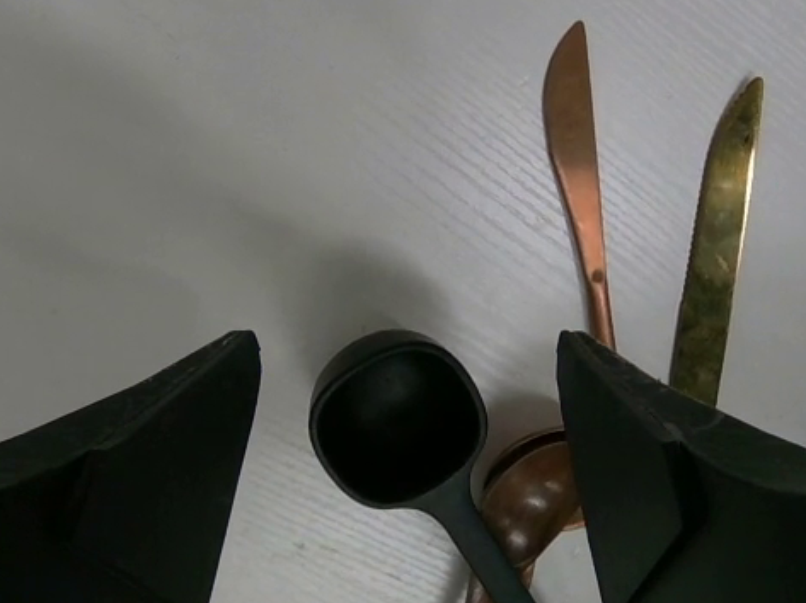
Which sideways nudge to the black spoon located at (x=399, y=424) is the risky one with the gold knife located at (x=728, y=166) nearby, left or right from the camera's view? Right
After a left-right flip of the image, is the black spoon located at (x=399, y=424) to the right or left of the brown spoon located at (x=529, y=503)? Right
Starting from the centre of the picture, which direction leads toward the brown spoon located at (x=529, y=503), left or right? Right
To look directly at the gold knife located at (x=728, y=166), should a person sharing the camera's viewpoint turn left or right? Right
